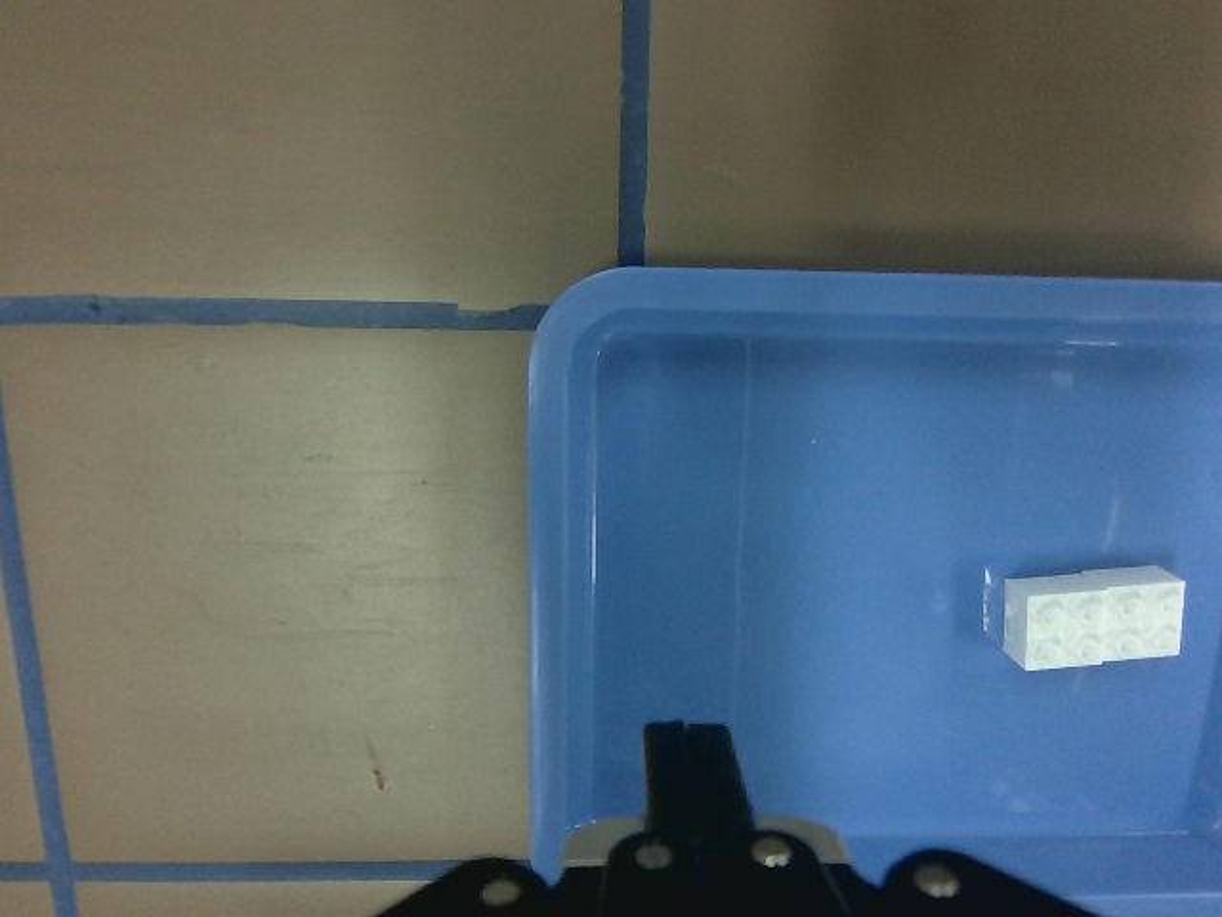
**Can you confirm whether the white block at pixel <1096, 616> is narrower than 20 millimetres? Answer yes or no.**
no

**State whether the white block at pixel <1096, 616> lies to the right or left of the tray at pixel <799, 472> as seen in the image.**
right

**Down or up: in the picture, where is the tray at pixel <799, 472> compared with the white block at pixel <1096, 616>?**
up

